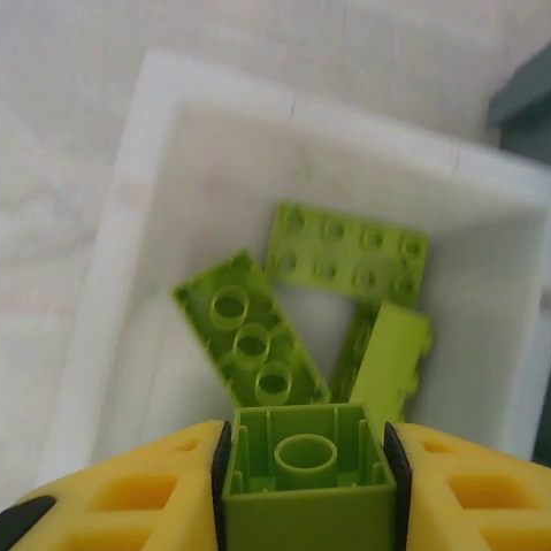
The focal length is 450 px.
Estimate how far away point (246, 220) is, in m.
0.181
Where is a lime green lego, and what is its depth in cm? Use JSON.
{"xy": [310, 483], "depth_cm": 8.0}
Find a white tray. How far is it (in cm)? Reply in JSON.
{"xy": [220, 144], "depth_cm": 12.7}
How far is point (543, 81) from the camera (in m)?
0.168
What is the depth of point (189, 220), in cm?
18.0
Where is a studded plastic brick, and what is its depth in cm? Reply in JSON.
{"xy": [372, 261], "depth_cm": 17.5}
